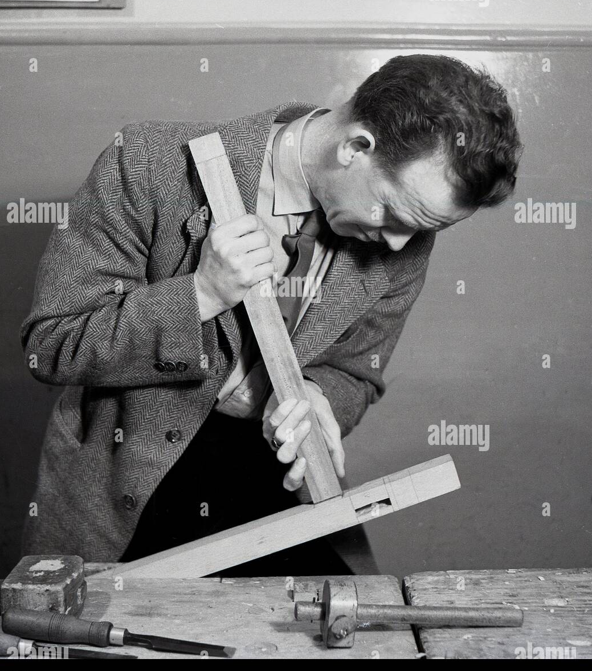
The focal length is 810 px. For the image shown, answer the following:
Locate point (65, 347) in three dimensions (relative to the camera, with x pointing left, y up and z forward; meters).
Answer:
(0.42, -0.02, 1.48)

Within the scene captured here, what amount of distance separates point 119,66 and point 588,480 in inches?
79.6

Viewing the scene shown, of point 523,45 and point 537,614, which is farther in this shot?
point 523,45

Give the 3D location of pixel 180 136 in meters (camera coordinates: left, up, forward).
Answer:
(0.22, 0.39, 1.55)

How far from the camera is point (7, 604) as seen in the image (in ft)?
3.65

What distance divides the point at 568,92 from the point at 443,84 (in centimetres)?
130

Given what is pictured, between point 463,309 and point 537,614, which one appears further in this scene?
point 463,309

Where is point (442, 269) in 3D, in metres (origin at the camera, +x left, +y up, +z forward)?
(-0.47, 0.21, 2.60)

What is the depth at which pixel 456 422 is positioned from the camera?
2.68m

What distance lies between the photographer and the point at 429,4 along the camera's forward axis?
2.41 m

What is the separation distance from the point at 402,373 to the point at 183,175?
4.33ft

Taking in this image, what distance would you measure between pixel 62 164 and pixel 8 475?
102 centimetres

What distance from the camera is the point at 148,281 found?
1.63 m

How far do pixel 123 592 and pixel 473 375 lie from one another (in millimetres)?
1647

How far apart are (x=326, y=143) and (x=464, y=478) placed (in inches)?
60.7

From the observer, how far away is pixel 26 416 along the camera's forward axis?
262cm

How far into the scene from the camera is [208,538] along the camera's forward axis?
1354 mm

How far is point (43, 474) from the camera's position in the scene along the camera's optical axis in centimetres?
172

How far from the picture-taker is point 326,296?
167cm

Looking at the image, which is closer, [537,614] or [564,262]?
[537,614]

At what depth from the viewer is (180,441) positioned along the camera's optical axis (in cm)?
161
